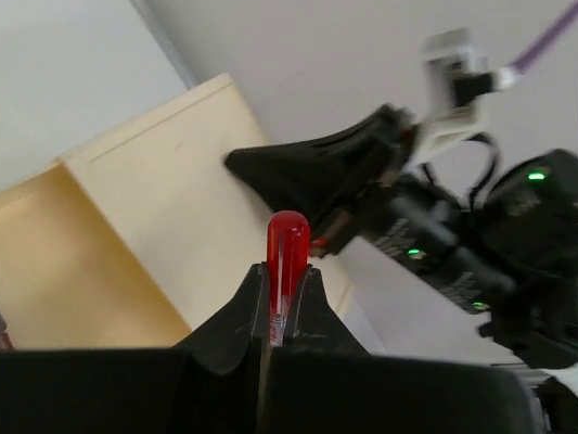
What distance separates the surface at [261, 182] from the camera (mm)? Looks like 310 mm.
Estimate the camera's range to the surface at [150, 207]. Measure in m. Around 0.251 m.
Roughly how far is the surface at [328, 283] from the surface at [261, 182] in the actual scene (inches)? It's about 4.7 in.
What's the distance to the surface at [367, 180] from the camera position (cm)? Roughly 26.4 cm.
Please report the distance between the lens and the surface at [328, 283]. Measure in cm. It's about 37.6 cm away.
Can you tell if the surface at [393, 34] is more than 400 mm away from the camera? Yep.
